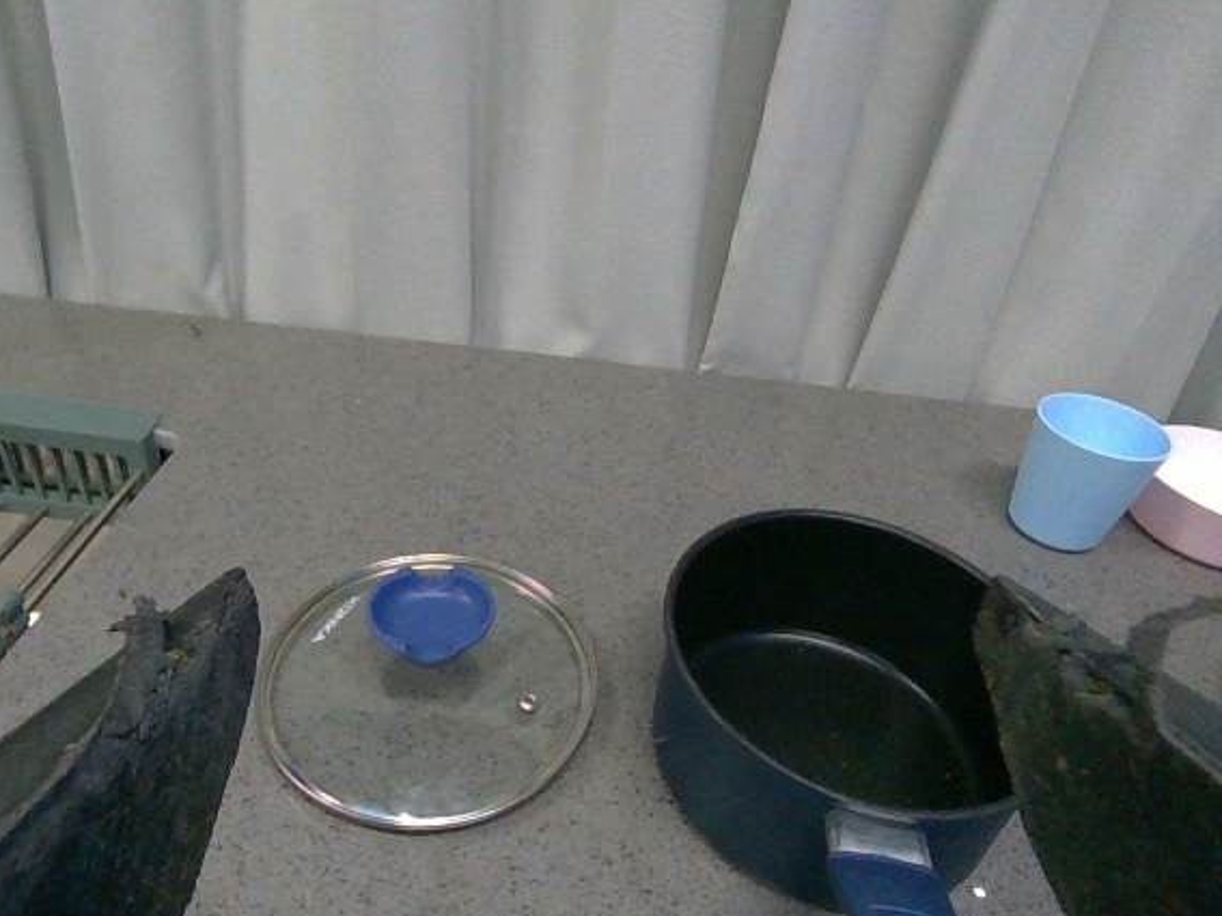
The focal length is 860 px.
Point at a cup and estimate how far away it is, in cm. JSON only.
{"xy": [1095, 451], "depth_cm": 51.2}
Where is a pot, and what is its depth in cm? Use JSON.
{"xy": [826, 727], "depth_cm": 42.4}
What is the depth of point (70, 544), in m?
0.60
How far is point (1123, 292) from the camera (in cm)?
64.8
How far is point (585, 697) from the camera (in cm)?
43.1
